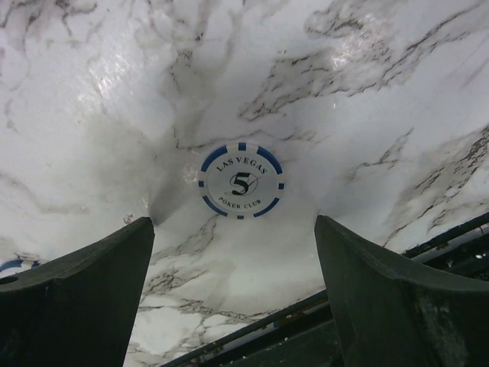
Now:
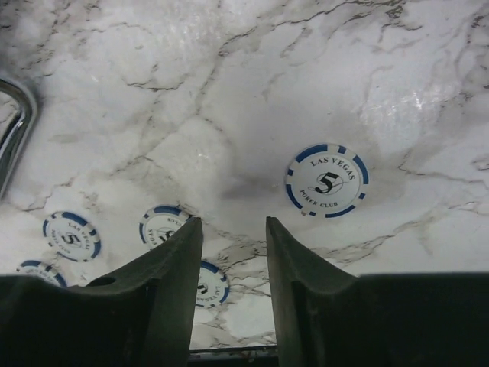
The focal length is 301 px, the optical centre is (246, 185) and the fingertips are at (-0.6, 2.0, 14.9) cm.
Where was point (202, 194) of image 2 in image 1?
[30, 239]
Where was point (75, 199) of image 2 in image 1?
out of view
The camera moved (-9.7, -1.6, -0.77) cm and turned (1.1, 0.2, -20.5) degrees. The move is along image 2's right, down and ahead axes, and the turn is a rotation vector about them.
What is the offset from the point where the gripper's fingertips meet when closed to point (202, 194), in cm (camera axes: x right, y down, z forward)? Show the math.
Same point in image 1: (30, 239)
Lens distortion: small
With the camera's turn undone = (30, 239) rotated by (-1.1, -0.2, 20.5) degrees = (22, 165)
Shift in x = 22 - 202 = -180 px
Pixels from centre = 22 - 246 = -224 px
Depth = (focal length × move right - pixels from centre × move ahead) / shift = (301 × (-9.7) - (-224) × (-0.77)) / (-180) = (-2919.7 - 172.48) / (-180) = -3092.18 / (-180) = 17.2 cm
Right of the camera = (x - centre x) × depth / focal length = (202 - 246) × 17.2 / 301 = -2.5 cm
Down from the camera = (y - centre y) × depth / focal length = (194 - 185) × 17.2 / 301 = 0.5 cm
From the fingertips = (right, down, depth) - fingertips = (-2.5, 0.5, 17.2) - (-0.6, 2.0, 14.9) = (-1.9, -1.5, 2.3) cm
Between the fingers? no
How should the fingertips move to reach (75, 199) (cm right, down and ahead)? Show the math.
Same point in image 1: out of view, so can't triangulate
Depth by eye ≈ 18.6 cm
Right of the camera = (x - centre x) × depth / focal length = (75 - 246) × 18.6 / 301 = -10.6 cm
Down from the camera = (y - centre y) × depth / focal length = (199 - 185) × 18.6 / 301 = 0.9 cm
From the fingertips = (right, down, depth) - fingertips = (-10.6, 0.9, 18.6) - (-0.6, 2.0, 14.9) = (-10.0, -1.1, 3.7) cm
Between the fingers? no
